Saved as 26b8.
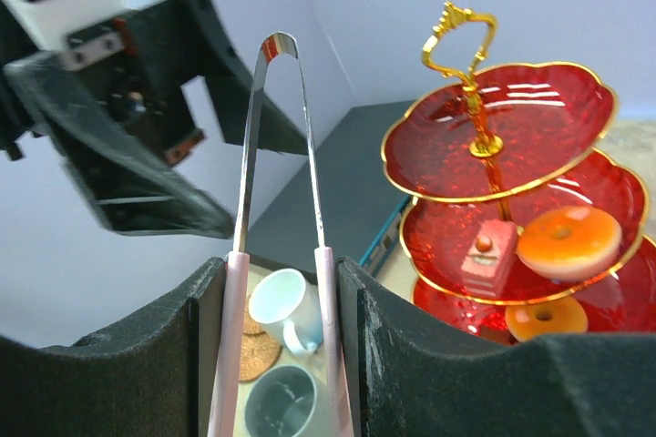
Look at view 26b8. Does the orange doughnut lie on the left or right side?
right
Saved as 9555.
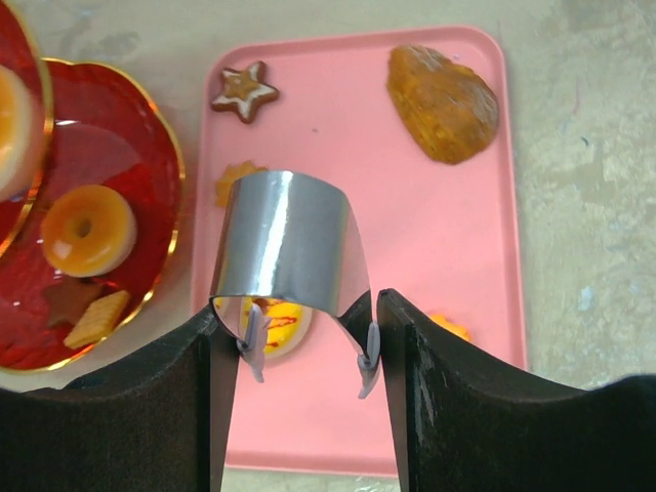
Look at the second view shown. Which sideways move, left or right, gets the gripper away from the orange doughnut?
right
